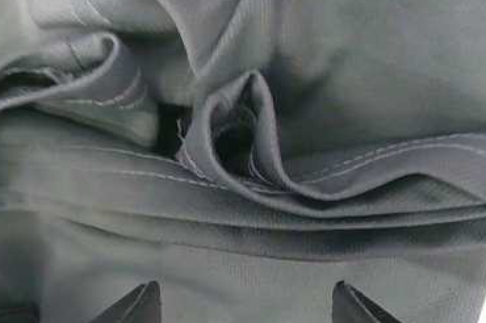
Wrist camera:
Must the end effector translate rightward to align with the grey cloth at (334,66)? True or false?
true
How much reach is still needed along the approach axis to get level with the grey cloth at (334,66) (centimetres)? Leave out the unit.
6.0
